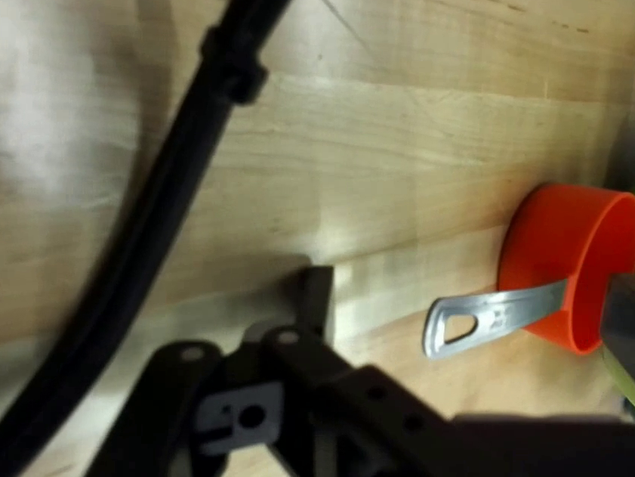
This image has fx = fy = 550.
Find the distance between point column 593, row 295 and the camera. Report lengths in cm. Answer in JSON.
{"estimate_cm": 24.8}
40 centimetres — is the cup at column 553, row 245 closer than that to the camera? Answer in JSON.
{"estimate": true}
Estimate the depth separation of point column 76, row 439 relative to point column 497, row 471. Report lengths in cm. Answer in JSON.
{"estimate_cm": 5.5}
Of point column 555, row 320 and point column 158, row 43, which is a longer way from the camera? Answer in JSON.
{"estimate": "point column 555, row 320"}
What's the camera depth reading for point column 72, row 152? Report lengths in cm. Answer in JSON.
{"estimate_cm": 11.1}
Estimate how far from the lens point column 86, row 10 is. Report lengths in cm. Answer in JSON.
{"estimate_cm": 10.6}
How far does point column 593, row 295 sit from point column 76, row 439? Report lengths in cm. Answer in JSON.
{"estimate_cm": 21.8}
